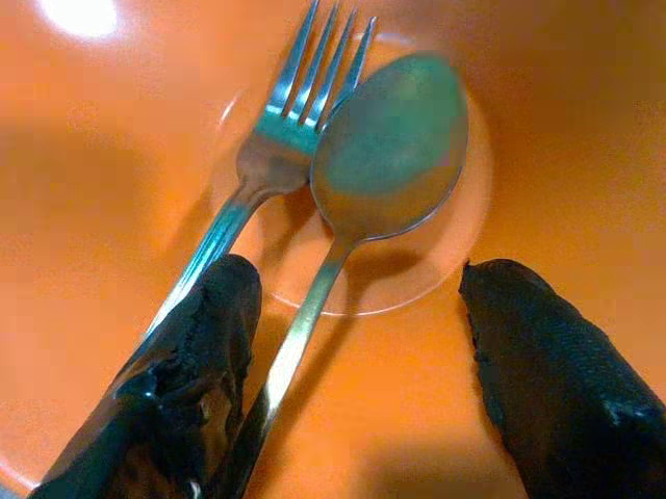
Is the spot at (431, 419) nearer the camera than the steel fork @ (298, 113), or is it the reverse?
the spot at (431, 419)
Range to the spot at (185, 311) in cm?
7.2 centimeters
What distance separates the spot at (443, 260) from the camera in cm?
12.0 centimeters
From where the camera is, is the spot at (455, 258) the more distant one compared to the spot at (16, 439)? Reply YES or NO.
YES
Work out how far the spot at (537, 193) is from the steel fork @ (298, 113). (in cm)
7.0 centimeters
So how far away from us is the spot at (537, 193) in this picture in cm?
11.1 centimeters
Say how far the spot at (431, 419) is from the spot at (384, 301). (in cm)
3.6 centimeters
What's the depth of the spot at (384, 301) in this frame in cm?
12.1 centimeters
